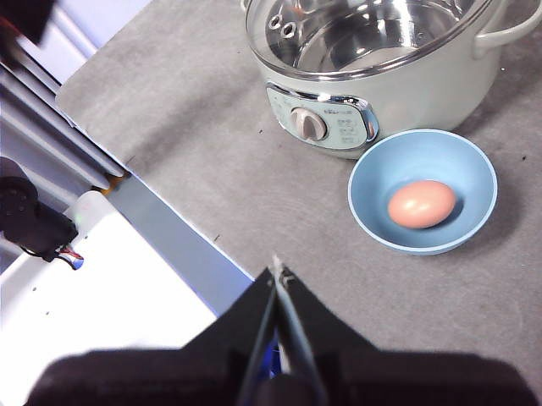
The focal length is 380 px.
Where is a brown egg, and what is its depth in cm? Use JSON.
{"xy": [421, 204], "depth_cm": 33.8}
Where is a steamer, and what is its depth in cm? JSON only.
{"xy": [373, 85], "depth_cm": 31.2}
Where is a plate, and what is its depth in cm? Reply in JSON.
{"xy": [457, 161], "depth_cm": 35.4}
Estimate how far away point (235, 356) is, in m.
0.062
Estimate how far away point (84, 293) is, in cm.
48.4
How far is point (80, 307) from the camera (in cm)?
47.6
